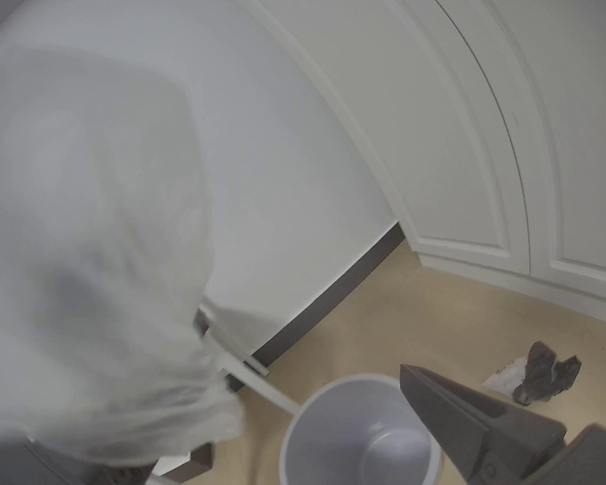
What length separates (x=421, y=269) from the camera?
721 millimetres

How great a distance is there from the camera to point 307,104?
74.6cm

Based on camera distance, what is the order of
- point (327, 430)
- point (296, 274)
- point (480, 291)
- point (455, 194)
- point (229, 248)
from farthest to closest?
point (296, 274), point (229, 248), point (480, 291), point (455, 194), point (327, 430)

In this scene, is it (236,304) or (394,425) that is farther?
(236,304)

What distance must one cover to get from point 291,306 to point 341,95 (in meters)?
0.722

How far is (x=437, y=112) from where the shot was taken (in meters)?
0.327

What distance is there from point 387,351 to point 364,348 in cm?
8.2

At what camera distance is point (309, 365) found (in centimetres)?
66.2

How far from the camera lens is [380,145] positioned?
51.2 centimetres

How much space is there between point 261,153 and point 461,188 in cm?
61.4

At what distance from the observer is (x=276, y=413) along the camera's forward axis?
54.5cm

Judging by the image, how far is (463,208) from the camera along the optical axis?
42.2cm

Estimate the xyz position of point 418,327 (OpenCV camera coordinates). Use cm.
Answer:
(34.0, 24.1, 53.4)

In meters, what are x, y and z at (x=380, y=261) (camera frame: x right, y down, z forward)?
(0.349, 0.081, 0.915)

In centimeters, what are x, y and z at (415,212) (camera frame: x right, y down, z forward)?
(32.9, -9.4, 57.2)

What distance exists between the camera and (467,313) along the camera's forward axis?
46.5 cm

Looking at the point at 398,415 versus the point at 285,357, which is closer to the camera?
the point at 398,415

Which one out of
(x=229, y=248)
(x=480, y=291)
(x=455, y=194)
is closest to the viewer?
(x=455, y=194)

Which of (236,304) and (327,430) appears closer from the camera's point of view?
(327,430)

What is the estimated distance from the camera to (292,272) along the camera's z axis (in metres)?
0.786

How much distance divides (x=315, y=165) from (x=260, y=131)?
236 millimetres

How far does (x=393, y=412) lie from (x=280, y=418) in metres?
0.407

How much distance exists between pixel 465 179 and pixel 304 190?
20.76 inches
